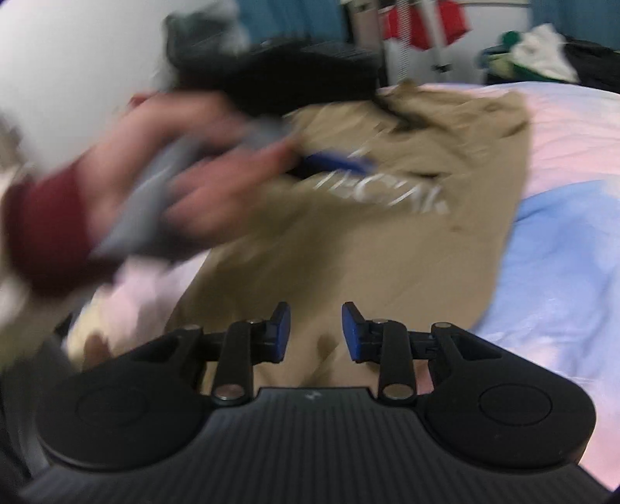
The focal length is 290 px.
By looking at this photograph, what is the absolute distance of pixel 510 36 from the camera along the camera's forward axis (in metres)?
0.848

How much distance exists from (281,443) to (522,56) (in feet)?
4.406

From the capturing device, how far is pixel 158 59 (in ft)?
4.065

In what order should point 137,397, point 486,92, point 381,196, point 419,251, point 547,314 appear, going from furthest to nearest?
point 486,92, point 381,196, point 419,251, point 547,314, point 137,397

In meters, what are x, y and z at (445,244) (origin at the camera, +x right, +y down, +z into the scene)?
(0.111, 0.000, 0.230)

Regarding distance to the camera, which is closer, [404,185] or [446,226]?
[446,226]

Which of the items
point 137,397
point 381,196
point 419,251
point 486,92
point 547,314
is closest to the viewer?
point 137,397

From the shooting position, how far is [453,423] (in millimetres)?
45

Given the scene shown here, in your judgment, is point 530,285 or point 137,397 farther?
point 530,285

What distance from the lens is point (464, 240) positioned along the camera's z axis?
0.226 m

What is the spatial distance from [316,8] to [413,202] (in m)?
1.871

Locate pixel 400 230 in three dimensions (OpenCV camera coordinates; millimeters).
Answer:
(78, -13, 259)

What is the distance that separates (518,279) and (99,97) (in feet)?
5.700

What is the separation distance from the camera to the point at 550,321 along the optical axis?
158 millimetres

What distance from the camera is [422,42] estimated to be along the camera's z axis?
101.0 centimetres

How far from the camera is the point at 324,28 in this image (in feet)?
4.935

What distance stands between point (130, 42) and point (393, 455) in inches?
73.78

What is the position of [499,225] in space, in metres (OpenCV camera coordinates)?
(0.166, -0.017, 0.223)

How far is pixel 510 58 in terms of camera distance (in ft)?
2.611

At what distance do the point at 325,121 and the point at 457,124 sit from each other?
0.844 feet

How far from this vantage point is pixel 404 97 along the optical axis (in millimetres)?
459

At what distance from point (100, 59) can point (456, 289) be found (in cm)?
178.2
